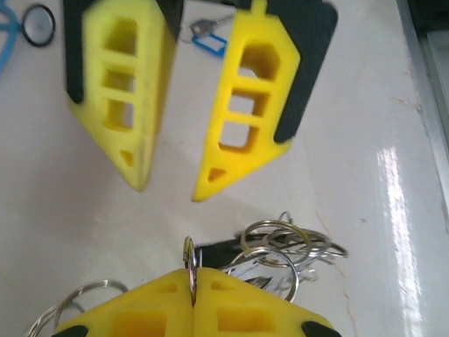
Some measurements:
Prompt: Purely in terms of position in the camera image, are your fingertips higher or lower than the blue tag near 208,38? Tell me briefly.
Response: The fingertips are lower in the camera image.

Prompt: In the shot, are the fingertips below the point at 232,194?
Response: Yes.

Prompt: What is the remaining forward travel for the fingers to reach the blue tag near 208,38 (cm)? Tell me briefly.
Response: 29.2 cm.

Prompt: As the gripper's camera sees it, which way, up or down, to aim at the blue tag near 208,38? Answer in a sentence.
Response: It has to go up to point at the blue tag near 208,38.

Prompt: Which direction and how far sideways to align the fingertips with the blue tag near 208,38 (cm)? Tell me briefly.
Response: Around 1.5 cm right.

